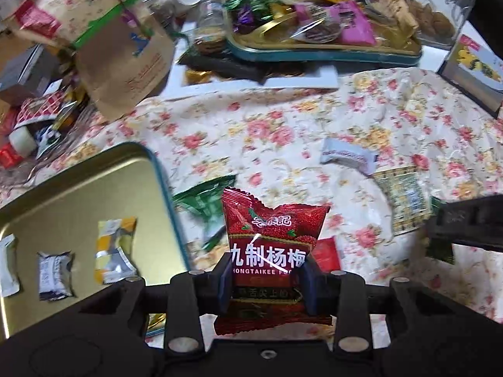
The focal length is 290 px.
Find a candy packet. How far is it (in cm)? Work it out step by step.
Position in the image: (270, 243)
Opposite edges: (272, 208), (272, 326)
Span in the image = 326 - 208 = 118 px
Physical span ≈ 5.8 cm
Depth = focal length × physical span / span in the image = 290 × 5.8 / 118 = 14.3 cm
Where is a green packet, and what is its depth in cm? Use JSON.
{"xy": [203, 199], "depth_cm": 28.2}
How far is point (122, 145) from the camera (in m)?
0.30
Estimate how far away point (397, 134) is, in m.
0.34
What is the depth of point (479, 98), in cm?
36.4
